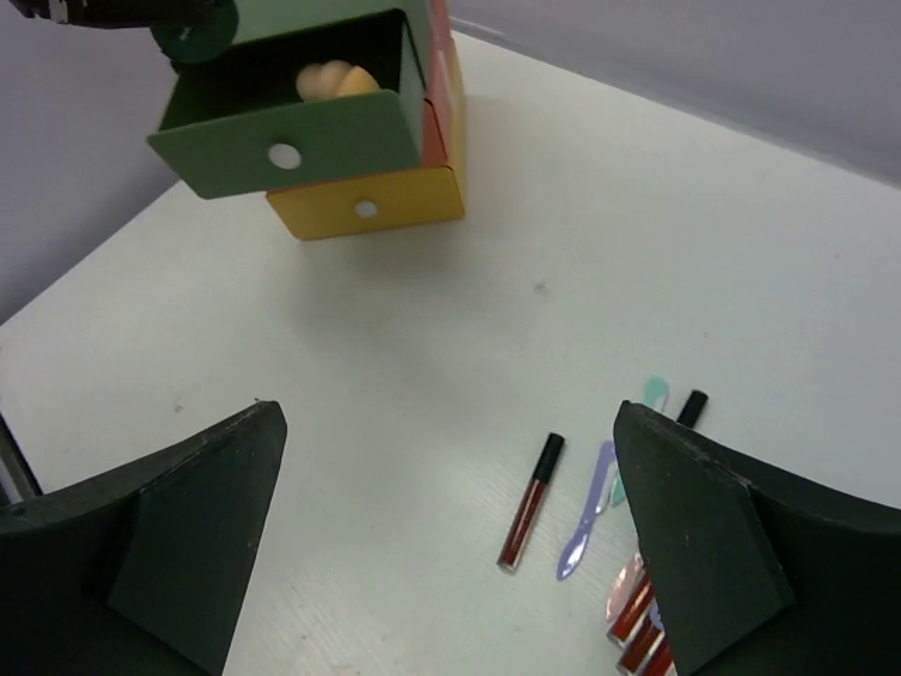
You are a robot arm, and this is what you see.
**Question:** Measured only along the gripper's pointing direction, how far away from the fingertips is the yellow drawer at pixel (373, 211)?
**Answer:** about 14.4 inches

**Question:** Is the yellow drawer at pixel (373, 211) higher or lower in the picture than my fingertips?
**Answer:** higher

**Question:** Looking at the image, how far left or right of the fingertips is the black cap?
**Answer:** 3.0 inches to the right

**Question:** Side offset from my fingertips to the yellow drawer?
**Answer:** 2.9 inches to the left

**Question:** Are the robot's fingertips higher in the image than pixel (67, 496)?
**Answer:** yes

